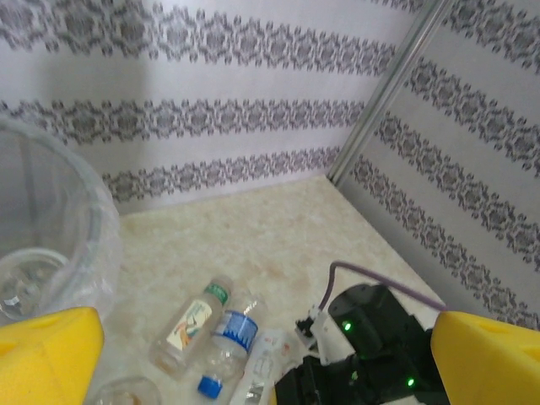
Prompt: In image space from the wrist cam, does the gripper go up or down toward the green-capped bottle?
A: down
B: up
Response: A

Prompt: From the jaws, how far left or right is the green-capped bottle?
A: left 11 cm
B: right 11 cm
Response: A

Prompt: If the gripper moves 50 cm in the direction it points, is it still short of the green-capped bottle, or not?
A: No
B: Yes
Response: A

